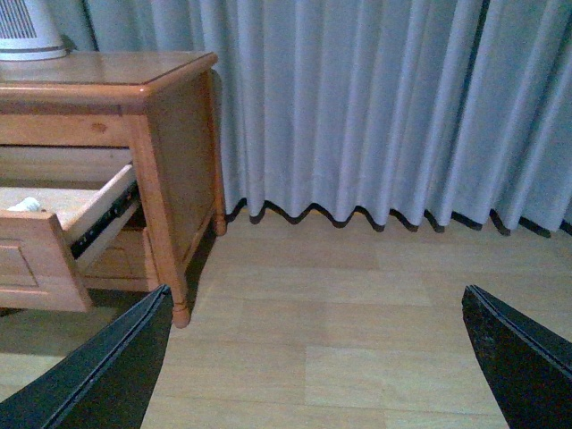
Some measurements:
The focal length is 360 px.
Question: In this image, which is closer: point [383, 15] or point [380, 193]? Answer in JSON.
Answer: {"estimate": "point [383, 15]"}

Question: Give the range difference of point [460, 21] relative to point [47, 109]. Give it in inches. Answer in JSON.
Answer: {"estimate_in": 10.4}

Question: In this picture, how far from the camera is point [475, 334] (inches)? Answer in JSON.
Answer: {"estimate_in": 3.7}

Question: Report the depth value at point [542, 237]. Give it in inches. Answer in JSON.
Answer: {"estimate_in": 41.6}

Question: Can you tell if point [250, 301] is more than 20 inches away from the camera? Answer in JSON.
Answer: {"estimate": true}

